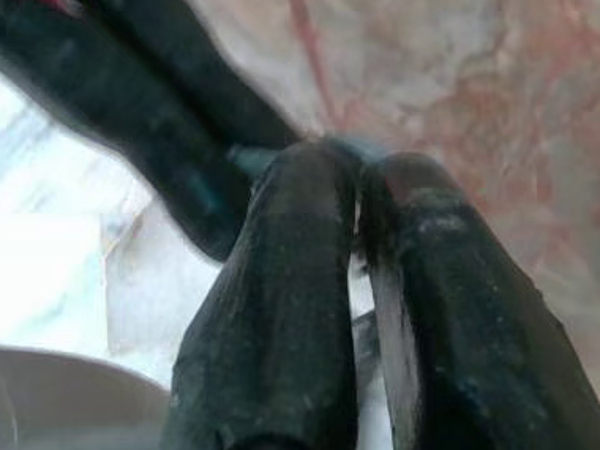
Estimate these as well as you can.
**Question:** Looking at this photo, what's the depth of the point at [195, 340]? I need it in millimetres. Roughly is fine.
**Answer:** Approx. 63 mm

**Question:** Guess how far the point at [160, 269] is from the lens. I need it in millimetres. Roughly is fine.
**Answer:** Approx. 1032 mm

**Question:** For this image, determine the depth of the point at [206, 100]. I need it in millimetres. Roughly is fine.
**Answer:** Approx. 133 mm

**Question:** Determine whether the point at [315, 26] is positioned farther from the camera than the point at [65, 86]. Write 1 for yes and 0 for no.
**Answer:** 1

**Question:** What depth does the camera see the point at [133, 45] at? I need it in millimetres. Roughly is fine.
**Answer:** Approx. 132 mm

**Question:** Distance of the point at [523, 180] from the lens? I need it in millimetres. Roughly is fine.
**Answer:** Approx. 359 mm

